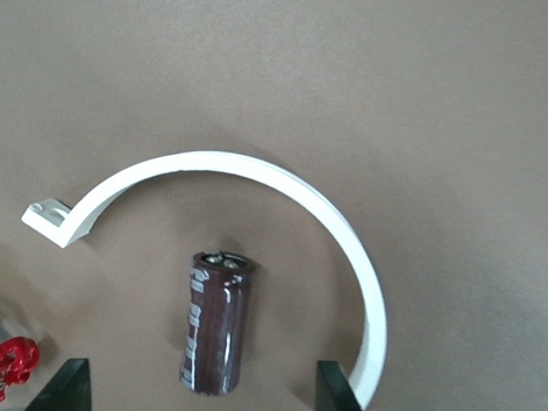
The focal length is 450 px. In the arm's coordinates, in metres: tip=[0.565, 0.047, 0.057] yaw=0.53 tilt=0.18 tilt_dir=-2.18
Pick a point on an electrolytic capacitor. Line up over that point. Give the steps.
Electrolytic capacitor: pixel (216, 324)
Going straight down, the gripper lands at: (220, 347)
Offset right in the picture ≈ -0.001 m
Offset up in the picture ≈ 0.011 m
Picture right, in the arm's axes = (cos(yaw), sin(yaw)) = (cos(0.53), sin(0.53)) = (0.863, 0.506)
Picture up, in the arm's axes = (-sin(yaw), cos(yaw)) = (-0.506, 0.863)
Move = offset right * picture right + offset up * picture up = -0.001 * (0.863, 0.506) + 0.011 * (-0.506, 0.863) = (-0.006, 0.009) m
Target = tip + move = (0.565, 0.047) + (-0.006, 0.009) = (0.559, 0.056) m
Length of the move = sqrt((-0.006)^2 + 0.009^2) = 0.011 m
Lined up to begin with (within 0.02 m)? 0.011 < 0.02, so yes
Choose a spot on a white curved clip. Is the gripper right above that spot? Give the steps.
White curved clip: pixel (239, 168)
Going straight down, the gripper lands at: (220, 347)
Offset right in the picture ≈ 0.009 m
Offset up in the picture ≈ 0.079 m
Picture right, in the arm's axes = (cos(yaw), sin(yaw)) = (cos(0.53), sin(0.53)) = (0.863, 0.506)
Picture up, in the arm's axes = (-sin(yaw), cos(yaw)) = (-0.506, 0.863)
Move = offset right * picture right + offset up * picture up = 0.009 * (0.863, 0.506) + 0.079 * (-0.506, 0.863) = (-0.032, 0.073) m
Target = tip + move = (0.565, 0.047) + (-0.032, 0.073) = (0.533, 0.120) m
Length of the move = sqrt((-0.032)^2 + 0.073^2) = 0.080 m
Lined up (within 0.02 m)? 0.080 >= 0.02, so no
